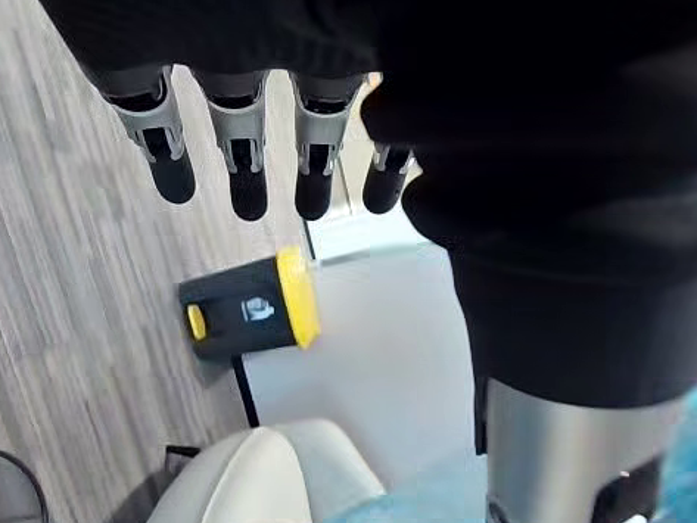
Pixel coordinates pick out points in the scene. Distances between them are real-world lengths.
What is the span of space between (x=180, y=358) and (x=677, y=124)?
139.3 cm

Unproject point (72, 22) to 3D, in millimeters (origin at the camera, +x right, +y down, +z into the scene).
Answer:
(-47, -40, 75)

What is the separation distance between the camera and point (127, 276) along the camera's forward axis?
1.155 metres

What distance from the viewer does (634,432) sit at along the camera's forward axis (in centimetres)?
7.1

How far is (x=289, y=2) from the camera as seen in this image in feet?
0.209

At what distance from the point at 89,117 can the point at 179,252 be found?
0.463 meters

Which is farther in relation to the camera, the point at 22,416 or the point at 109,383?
the point at 109,383

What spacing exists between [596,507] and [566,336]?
3.7 cm

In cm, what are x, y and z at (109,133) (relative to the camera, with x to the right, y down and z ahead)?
(-66.6, -35.6, 123.0)

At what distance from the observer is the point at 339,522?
22.9cm

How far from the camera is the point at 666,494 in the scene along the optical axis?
0.725ft

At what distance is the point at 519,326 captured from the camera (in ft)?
0.221

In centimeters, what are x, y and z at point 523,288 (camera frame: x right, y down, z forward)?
(2.5, 0.4, 6.4)

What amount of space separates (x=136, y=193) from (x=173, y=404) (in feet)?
2.011

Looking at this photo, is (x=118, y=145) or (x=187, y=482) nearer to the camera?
(x=187, y=482)

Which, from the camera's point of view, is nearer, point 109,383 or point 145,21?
point 145,21

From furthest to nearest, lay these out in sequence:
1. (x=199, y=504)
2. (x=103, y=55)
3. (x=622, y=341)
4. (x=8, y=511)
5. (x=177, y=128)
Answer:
(x=199, y=504) > (x=8, y=511) > (x=177, y=128) > (x=103, y=55) > (x=622, y=341)

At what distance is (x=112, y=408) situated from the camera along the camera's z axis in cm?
98.6

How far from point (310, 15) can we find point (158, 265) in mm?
1357

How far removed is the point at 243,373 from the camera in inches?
66.58

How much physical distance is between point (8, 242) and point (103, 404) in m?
0.392

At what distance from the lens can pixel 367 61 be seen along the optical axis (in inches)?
2.74

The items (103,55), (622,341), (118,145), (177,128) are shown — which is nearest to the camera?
(622,341)
